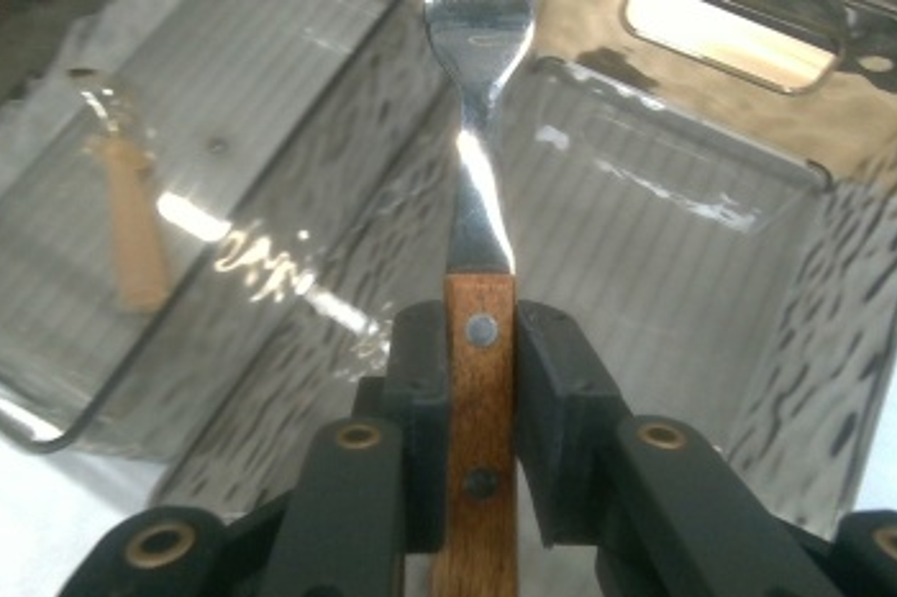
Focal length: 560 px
Now find how far the knife handle at (x=142, y=270) is from the fork at (x=477, y=29).

20.1cm

Along whichever side is longest, how long is the knife handle at (x=142, y=270)?

7.9cm

How wide does the hand have to open to take the knife handle at (x=142, y=270)?

1.9cm

